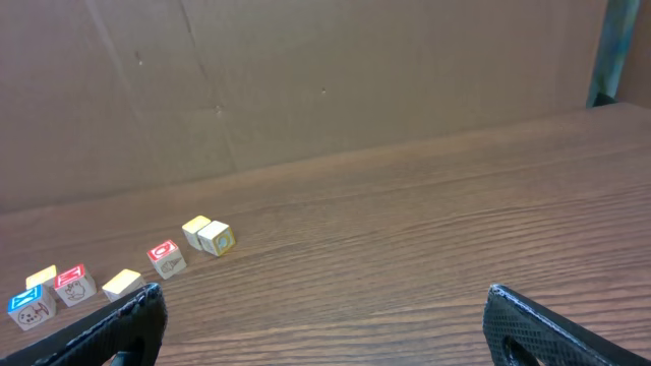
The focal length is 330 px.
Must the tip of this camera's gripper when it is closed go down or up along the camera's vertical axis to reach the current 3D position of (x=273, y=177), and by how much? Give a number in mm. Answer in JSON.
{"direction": "up", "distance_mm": 42}

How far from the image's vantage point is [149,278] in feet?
1.322

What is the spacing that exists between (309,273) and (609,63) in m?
0.642

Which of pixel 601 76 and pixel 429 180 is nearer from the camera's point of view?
pixel 429 180

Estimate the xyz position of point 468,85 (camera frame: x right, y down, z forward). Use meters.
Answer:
(0.260, -0.171, 0.585)

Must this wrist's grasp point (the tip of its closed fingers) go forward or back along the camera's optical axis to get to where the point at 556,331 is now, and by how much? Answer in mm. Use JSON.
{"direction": "back", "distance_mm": 28}

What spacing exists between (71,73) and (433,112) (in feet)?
2.081

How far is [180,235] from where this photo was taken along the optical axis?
1.563ft

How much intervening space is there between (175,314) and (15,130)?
0.539 m

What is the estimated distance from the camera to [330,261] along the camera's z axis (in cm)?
37.1

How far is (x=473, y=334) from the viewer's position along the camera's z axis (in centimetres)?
26.4

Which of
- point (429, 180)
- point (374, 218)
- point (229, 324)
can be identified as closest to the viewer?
point (229, 324)

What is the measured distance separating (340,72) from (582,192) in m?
0.387

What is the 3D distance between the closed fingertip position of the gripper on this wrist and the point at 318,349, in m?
0.213

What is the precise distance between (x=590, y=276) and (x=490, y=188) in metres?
0.166

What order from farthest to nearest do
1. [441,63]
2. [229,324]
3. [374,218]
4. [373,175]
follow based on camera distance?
[441,63] > [373,175] > [374,218] > [229,324]

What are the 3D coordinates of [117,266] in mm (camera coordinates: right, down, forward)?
(-274, 114, 437)

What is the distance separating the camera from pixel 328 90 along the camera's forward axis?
0.580m

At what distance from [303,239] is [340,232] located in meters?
0.047

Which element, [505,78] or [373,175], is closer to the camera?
[373,175]

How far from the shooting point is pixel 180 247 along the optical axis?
44.7 cm

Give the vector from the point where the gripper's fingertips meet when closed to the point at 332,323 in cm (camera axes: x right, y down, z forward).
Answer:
(0.9, 9.4, 20.4)

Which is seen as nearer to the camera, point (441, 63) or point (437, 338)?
point (437, 338)

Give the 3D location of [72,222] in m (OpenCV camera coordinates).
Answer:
(-0.443, 0.072, 0.579)

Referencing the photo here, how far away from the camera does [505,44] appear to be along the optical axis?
0.555 metres

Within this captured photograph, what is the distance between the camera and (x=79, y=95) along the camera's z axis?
1.872 feet

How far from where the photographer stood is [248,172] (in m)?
0.627
